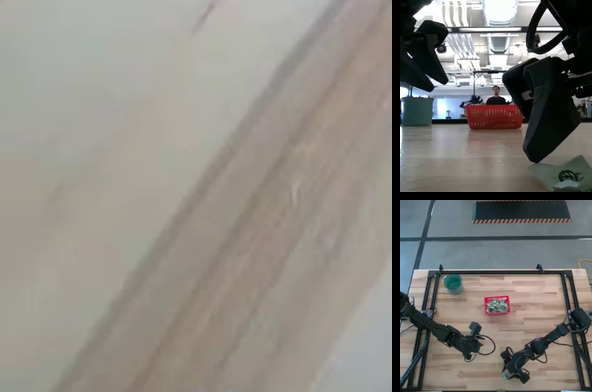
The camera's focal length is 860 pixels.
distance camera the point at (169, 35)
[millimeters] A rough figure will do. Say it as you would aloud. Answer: one hundred seventy-seven millimetres
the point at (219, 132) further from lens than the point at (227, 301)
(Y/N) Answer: Y
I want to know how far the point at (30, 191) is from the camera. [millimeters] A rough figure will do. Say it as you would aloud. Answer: one hundred forty-eight millimetres
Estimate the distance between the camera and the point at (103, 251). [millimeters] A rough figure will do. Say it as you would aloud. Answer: one hundred forty-two millimetres
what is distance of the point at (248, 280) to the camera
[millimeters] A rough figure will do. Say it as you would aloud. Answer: one hundred forty-two millimetres
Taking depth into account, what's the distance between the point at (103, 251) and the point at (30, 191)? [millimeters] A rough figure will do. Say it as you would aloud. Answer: eighteen millimetres
